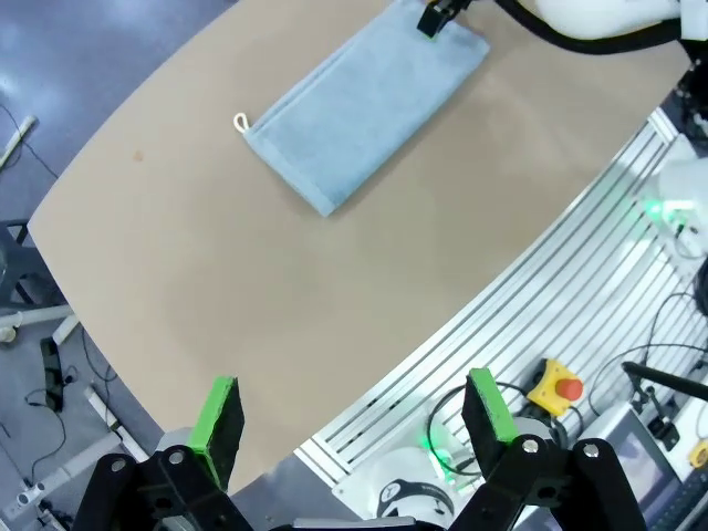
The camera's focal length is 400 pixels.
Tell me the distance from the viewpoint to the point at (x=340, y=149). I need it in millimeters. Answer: Estimated at 540 mm.
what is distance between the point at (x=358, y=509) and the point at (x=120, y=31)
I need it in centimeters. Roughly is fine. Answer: Just about 210 cm.
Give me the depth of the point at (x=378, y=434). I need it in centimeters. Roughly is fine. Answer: The point at (x=378, y=434) sits about 68 cm away.
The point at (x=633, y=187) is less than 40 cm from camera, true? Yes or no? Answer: No.
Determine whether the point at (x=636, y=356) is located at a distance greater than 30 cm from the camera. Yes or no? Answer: Yes.
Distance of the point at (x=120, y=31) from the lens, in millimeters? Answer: It's roughly 1436 mm from the lens.
